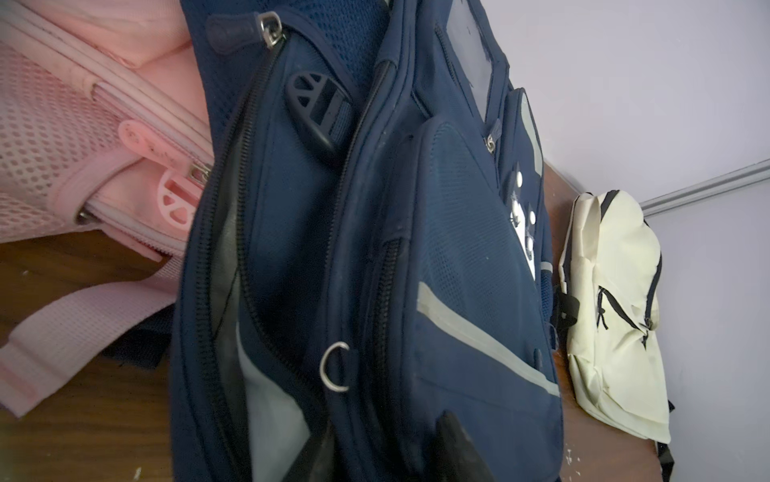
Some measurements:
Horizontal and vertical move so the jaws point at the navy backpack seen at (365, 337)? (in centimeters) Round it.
Left by 1 centimeter, up by 3 centimeters
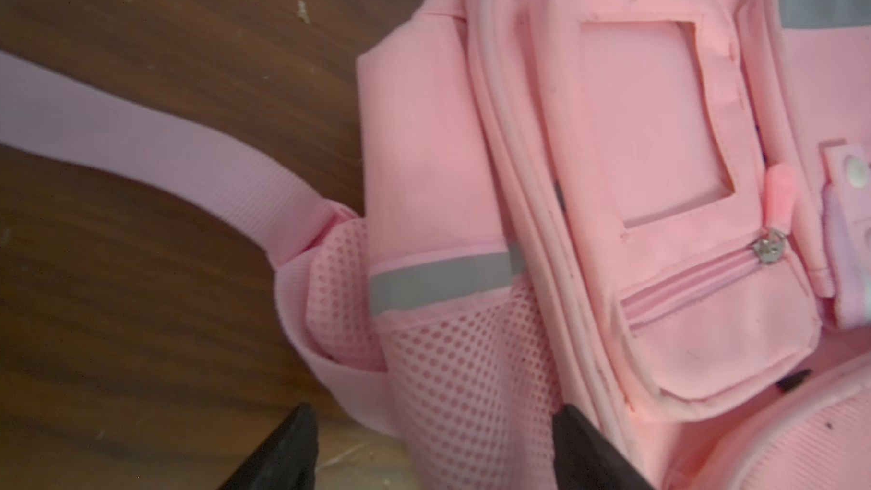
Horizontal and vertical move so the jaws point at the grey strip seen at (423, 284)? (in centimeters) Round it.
Left by 0 centimeters, up by 3 centimeters
